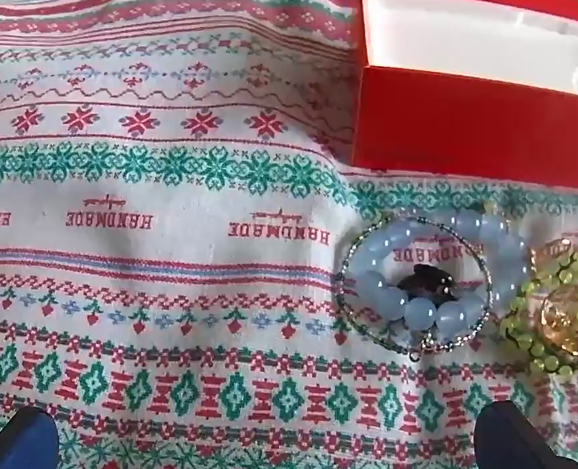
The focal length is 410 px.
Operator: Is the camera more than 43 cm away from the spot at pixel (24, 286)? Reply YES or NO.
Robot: NO.
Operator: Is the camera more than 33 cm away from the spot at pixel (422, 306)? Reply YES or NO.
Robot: NO.
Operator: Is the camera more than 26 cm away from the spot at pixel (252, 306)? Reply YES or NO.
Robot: NO.
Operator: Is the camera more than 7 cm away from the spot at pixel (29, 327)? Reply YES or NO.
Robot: YES.
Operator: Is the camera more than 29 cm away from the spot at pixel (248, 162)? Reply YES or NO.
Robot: NO.
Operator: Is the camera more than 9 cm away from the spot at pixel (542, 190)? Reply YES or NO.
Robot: YES.
